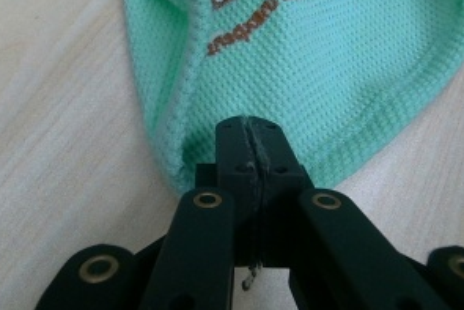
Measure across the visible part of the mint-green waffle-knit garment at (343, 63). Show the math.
Physical size ~ 12.2 cm
Opposite edges: (134, 63), (460, 63)
Size in pixels = 460 - 134 = 326 px
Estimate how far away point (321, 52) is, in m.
0.11
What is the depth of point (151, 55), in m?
0.10
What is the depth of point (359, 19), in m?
0.12
